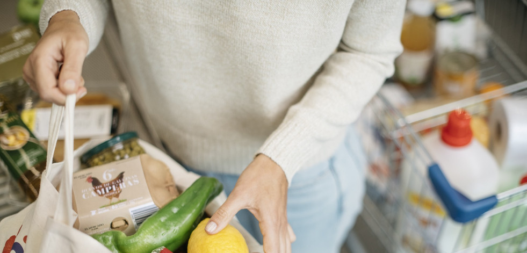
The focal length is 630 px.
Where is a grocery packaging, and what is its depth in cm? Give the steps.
Pixel: (121, 194)
Edge pixels: (75, 210), (171, 176)
Apparent size = √((171 - 75)² + (210 - 176)²) = 102 px
True size ≈ 12.1 cm
Depth = focal length × true size / apparent size = 630 × 12.1 / 102 = 74.7 cm
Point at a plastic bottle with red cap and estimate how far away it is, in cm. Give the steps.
Pixel: (463, 157)
Edge pixels: (445, 126), (488, 196)
Apparent size = √((488 - 445)² + (196 - 126)²) = 82 px
True size ≈ 13.4 cm
Depth = focal length × true size / apparent size = 630 × 13.4 / 82 = 103.0 cm
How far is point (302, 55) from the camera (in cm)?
88.7
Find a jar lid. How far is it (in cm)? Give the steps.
Pixel: (108, 144)
Edge pixels: (80, 158), (134, 131)
Apparent size = √((134 - 80)² + (158 - 131)²) = 60 px
True size ≈ 7.9 cm
Depth = focal length × true size / apparent size = 630 × 7.9 / 60 = 83.0 cm
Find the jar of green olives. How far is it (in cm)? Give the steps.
Pixel: (113, 150)
Edge pixels: (80, 161), (137, 142)
Apparent size = √((137 - 80)² + (161 - 142)²) = 60 px
True size ≈ 7.9 cm
Depth = focal length × true size / apparent size = 630 × 7.9 / 60 = 83.0 cm
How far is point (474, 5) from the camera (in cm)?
134.7
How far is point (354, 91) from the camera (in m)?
0.914
